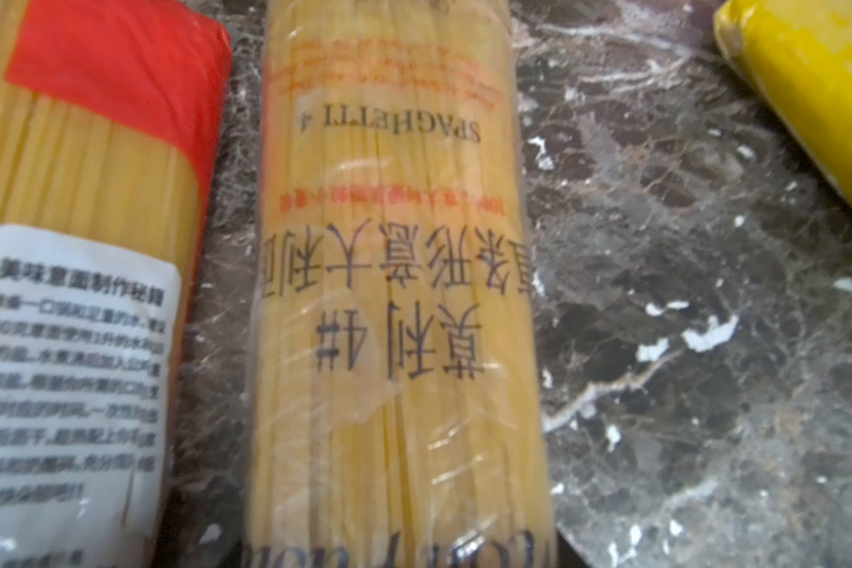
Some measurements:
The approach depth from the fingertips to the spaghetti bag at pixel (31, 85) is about 3.7 cm.
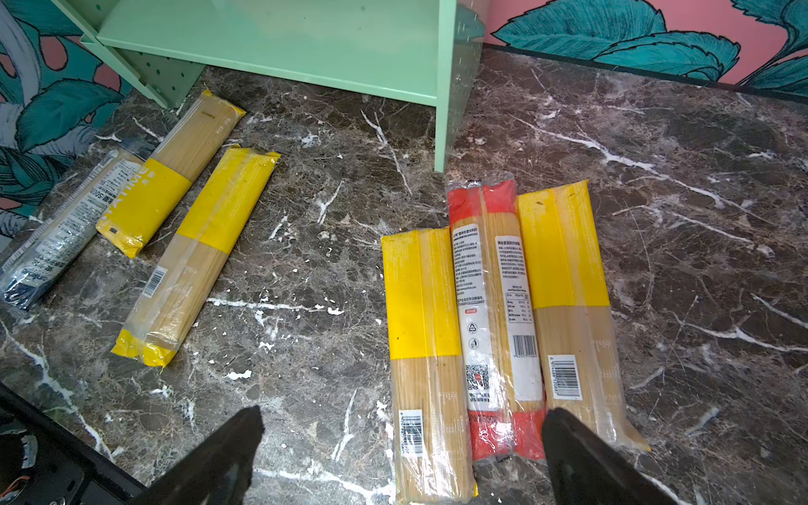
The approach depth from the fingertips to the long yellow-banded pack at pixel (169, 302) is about 23.8 cm.
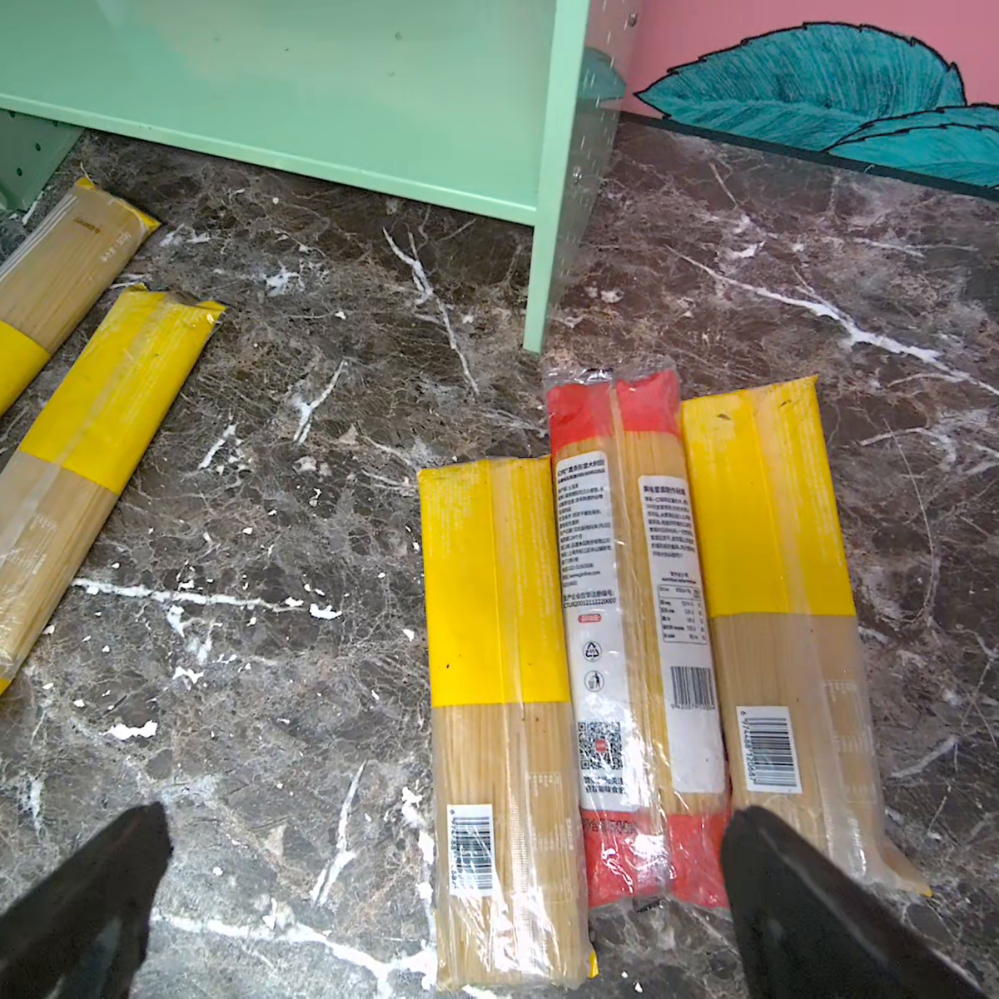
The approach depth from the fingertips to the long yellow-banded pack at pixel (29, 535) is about 26.5 cm.
